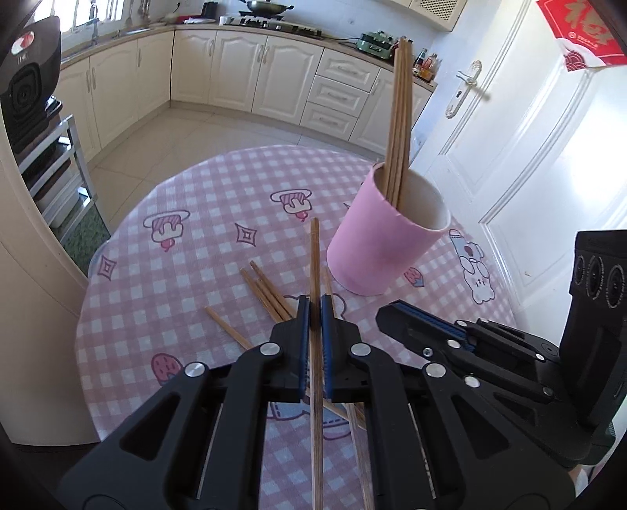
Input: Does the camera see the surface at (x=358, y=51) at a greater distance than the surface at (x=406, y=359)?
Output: yes
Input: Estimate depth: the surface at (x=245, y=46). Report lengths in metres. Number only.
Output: 1.231
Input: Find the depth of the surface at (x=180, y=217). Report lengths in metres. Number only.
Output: 0.228
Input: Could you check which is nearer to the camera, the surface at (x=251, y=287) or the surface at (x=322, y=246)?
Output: surface at (x=251, y=287)
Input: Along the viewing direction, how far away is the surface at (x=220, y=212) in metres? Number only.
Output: 0.248
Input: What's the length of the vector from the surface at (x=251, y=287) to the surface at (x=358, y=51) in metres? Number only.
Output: 1.789
